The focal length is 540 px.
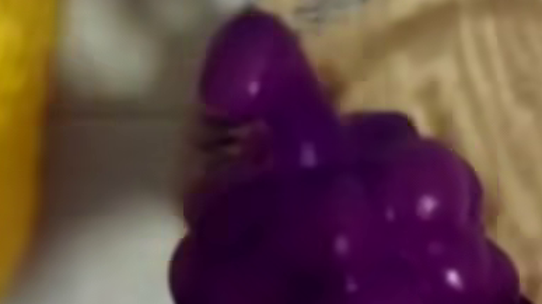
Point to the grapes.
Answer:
(339,237)

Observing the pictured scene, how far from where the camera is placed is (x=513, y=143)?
0.236 m

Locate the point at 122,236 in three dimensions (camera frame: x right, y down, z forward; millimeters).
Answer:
(-81, 46, 285)

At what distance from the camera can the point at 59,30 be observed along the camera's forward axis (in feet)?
0.832

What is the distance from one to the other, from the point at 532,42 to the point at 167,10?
17.3cm

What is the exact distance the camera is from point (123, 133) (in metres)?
0.269

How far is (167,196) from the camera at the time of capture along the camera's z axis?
275 millimetres

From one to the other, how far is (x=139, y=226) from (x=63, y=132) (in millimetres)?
63

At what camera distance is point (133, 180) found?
0.275m

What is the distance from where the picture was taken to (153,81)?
0.853 ft

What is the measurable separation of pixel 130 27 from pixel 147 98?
36mm

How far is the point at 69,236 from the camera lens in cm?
28.9

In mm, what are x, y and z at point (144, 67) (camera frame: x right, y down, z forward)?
(-62, -40, 258)

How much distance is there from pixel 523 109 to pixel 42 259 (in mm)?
272

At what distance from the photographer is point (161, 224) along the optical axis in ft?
0.919
